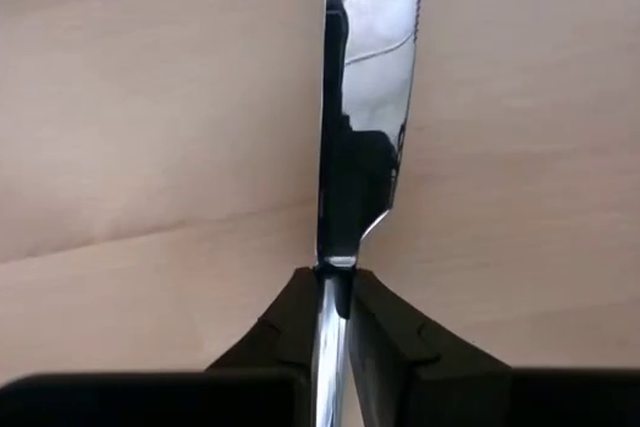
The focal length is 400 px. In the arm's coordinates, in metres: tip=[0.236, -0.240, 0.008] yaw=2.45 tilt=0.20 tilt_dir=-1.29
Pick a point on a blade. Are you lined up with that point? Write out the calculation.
Blade: pixel (331, 272)
Spot straight below the gripper: (337, 270)
Offset right in the picture ≈ -0.001 m
Offset up in the picture ≈ 0.007 m
Picture right, in the arm's axes = (cos(yaw), sin(yaw)) = (cos(2.45), sin(2.45)) = (-0.770, 0.638)
Picture up, in the arm's axes = (-sin(yaw), cos(yaw)) = (-0.638, -0.770)
Move = offset right × picture right + offset up × picture up = -0.001 × (-0.770, 0.638) + 0.007 × (-0.638, -0.770) = (-0.004, -0.006) m
Target = tip + move = (0.236, -0.240) + (-0.004, -0.006) = (0.232, -0.246) m
Distance to move = √((-0.004)² + (-0.006)²) = 0.007 m
Lined up (within 0.02 m)? 0.007 < 0.02, so yes
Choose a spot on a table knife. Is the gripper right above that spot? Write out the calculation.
Table knife: pixel (368, 122)
Spot straight below the gripper: (337, 270)
Offset right in the picture ≈ 0.007 m
Offset up in the picture ≈ 0.043 m
Picture right, in the arm's axes = (cos(yaw), sin(yaw)) = (cos(2.45), sin(2.45)) = (-0.770, 0.638)
Picture up, in the arm's axes = (-sin(yaw), cos(yaw)) = (-0.638, -0.770)
Move = offset right × picture right + offset up × picture up = 0.007 × (-0.770, 0.638) + 0.043 × (-0.638, -0.770) = (-0.033, -0.029) m
Target = tip + move = (0.236, -0.240) + (-0.033, -0.029) = (0.203, -0.269) m
Distance to move = √((-0.033)² + (-0.029)²) = 0.044 m
Lined up (within 0.02 m)? 0.044 ≥ 0.02, so no
